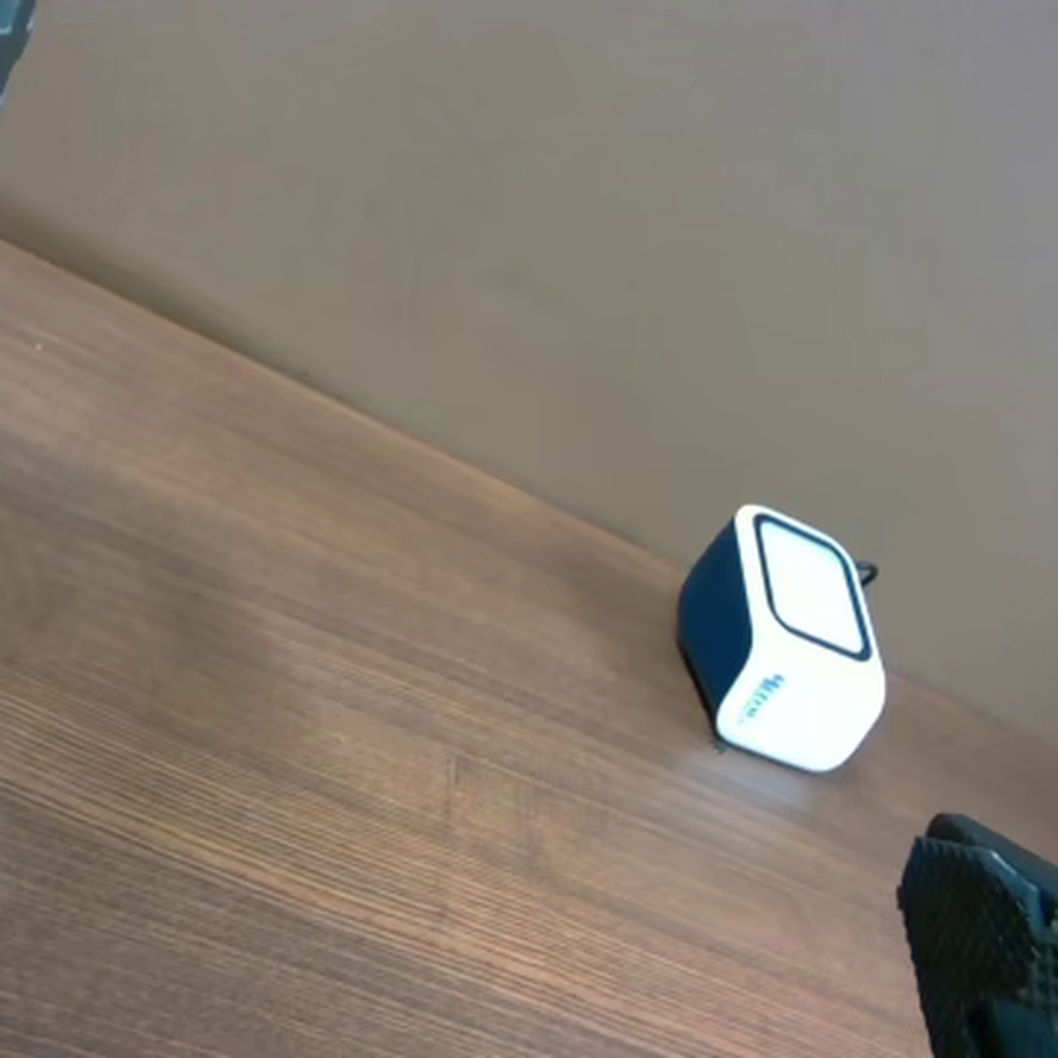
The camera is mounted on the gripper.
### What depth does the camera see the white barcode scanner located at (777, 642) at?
48.0 cm

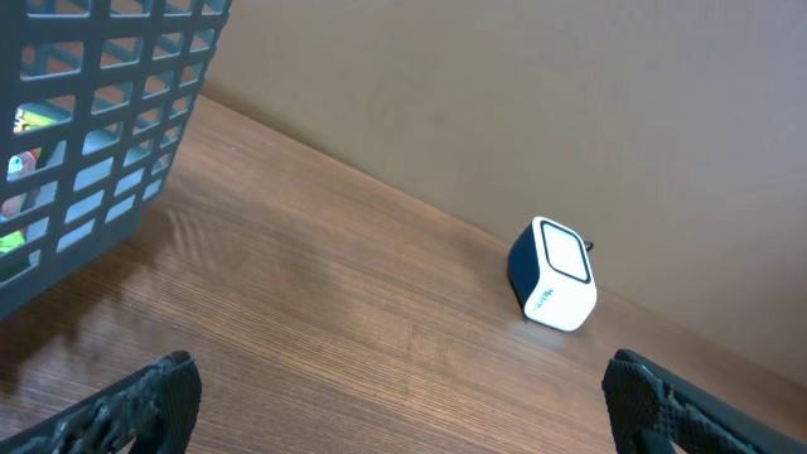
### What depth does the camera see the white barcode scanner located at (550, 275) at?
48.0 cm

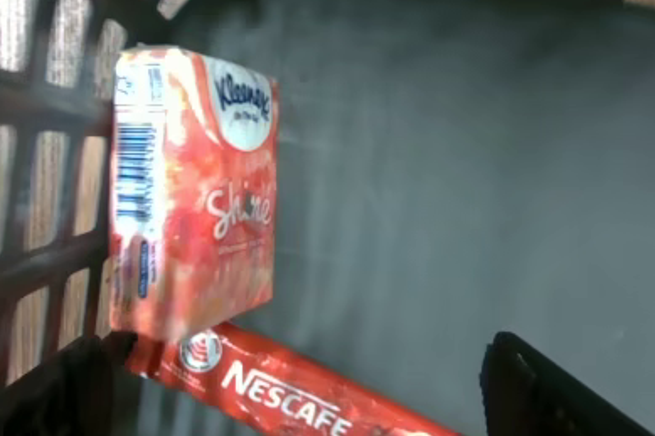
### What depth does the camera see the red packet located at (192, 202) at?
13.9 cm

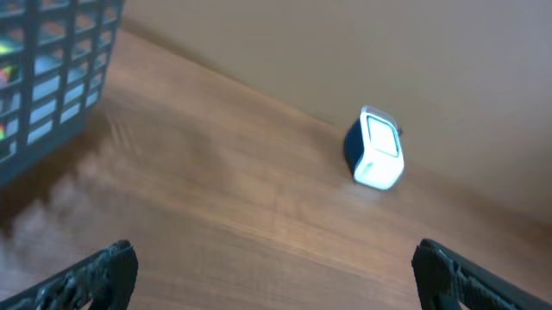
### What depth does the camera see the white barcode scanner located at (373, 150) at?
48.4 cm

